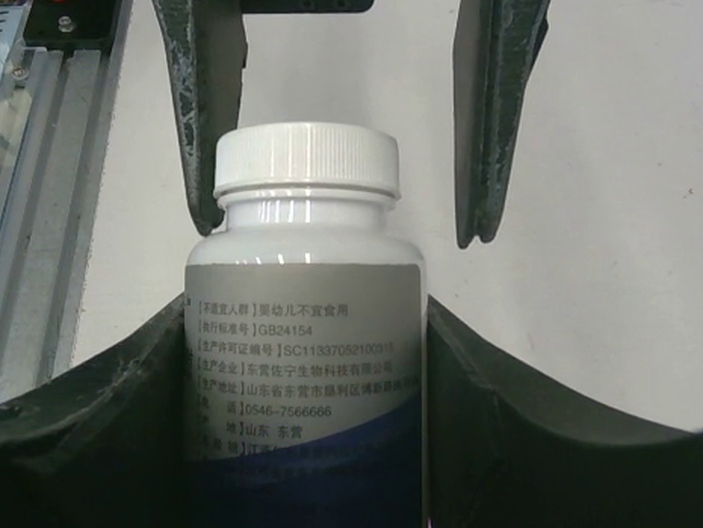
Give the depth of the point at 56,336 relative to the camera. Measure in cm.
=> 33.4 centimeters.
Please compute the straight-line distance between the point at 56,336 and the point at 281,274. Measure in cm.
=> 28.6 centimeters.
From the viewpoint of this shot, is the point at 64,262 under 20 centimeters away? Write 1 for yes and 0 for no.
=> 0
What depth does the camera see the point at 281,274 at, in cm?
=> 10.0 centimeters.
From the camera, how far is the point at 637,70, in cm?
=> 48.1 centimeters.
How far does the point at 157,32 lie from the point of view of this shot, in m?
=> 0.461 meters.
